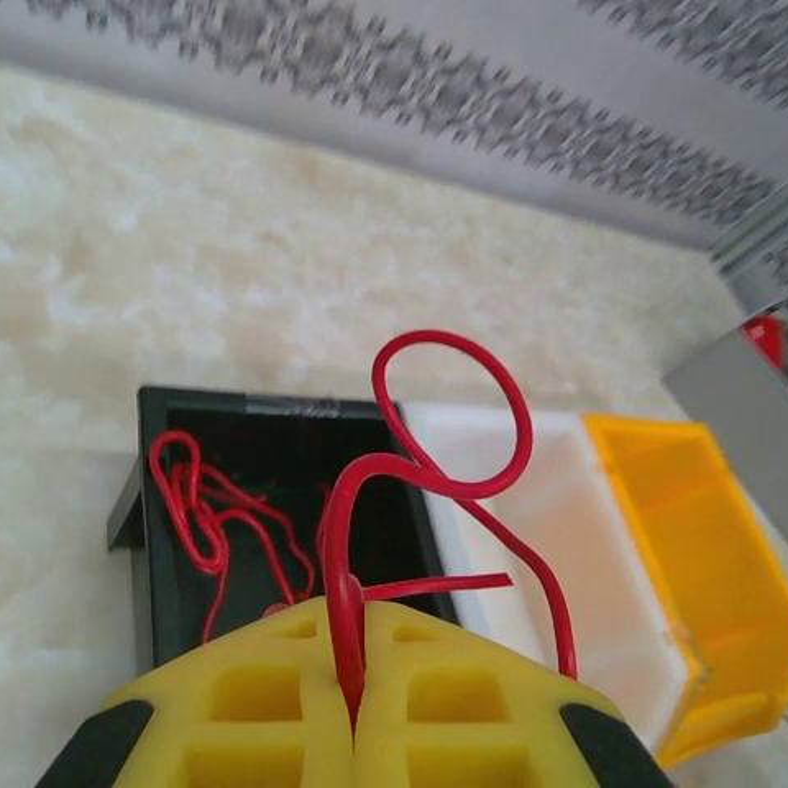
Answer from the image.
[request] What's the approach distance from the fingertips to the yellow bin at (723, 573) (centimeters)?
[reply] 24 cm more.
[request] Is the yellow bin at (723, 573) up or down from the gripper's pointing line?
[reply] The gripper should go down.
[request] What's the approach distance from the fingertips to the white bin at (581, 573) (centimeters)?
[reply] 20 cm more.
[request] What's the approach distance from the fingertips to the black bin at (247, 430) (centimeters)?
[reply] 17 cm more.
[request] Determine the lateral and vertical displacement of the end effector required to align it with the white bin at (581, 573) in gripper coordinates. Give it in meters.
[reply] To center the white bin at (581, 573) on the tool axis, the gripper moves 0.12 m right and 0.16 m down.
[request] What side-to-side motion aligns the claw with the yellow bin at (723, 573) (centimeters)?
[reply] Estimate: 23 cm right.
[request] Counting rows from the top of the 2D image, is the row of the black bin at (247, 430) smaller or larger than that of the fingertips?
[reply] The row number is smaller for the black bin at (247, 430).
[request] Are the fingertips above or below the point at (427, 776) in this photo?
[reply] The fingertips appear above the point at (427, 776) in the photo.
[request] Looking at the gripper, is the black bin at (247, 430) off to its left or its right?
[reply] Left, that's it.
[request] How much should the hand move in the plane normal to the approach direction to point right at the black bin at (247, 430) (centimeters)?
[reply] The gripper should go 5 cm left and 6 cm down.
